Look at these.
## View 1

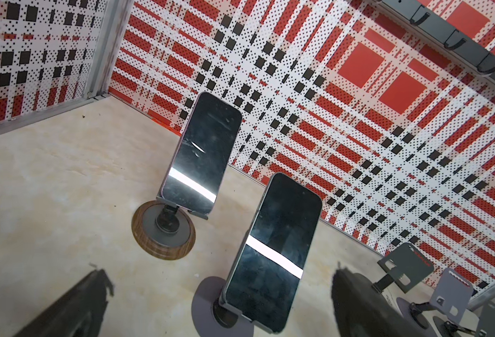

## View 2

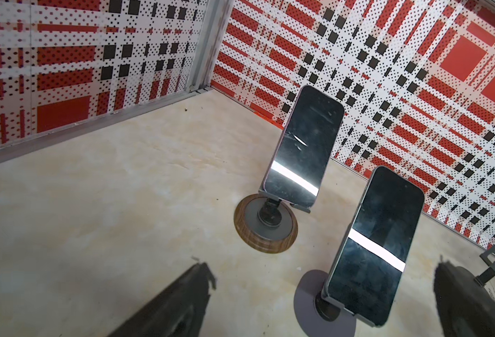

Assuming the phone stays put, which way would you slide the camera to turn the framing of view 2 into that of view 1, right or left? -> right
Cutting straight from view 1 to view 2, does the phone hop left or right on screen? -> right
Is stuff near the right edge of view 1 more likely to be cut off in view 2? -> yes
